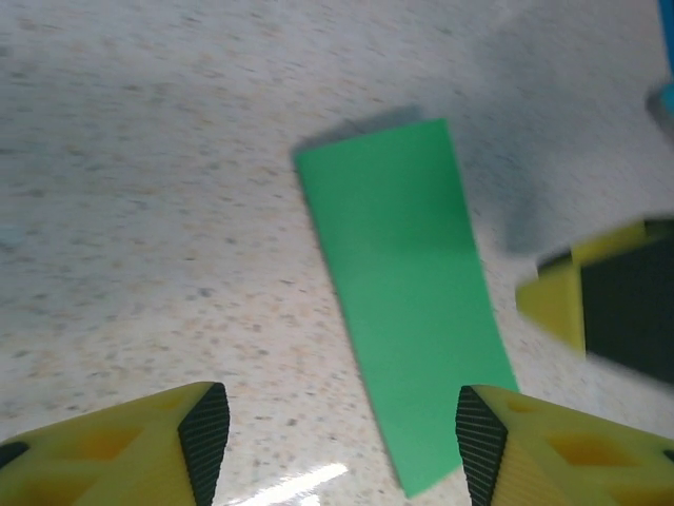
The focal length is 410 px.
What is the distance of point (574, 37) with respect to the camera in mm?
383

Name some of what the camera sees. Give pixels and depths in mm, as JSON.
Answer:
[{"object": "paper", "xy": [405, 306], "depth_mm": 233}]

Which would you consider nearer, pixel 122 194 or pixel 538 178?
pixel 122 194

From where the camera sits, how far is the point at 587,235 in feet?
1.16

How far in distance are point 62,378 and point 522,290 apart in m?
0.19

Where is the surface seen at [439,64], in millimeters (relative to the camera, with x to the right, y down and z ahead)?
(70, -128, 279)

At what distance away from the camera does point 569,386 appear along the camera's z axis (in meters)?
0.31

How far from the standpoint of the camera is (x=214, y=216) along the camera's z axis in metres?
0.19

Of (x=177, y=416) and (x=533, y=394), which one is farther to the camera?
(x=533, y=394)

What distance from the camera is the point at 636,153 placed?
0.42 metres

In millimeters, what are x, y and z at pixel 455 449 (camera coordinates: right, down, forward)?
(71, 118, 243)

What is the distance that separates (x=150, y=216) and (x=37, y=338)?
61 millimetres

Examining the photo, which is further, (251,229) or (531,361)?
(531,361)

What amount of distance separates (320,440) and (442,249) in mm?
128

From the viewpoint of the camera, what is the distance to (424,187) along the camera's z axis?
0.24m

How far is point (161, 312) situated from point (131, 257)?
0.03 meters

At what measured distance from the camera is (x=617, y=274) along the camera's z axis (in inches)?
5.77

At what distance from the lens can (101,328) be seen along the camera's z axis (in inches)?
6.24
